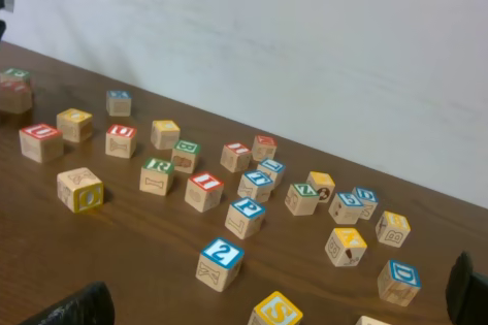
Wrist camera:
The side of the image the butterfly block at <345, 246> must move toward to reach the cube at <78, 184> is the left.
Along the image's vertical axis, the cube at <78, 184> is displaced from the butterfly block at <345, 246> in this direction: up.
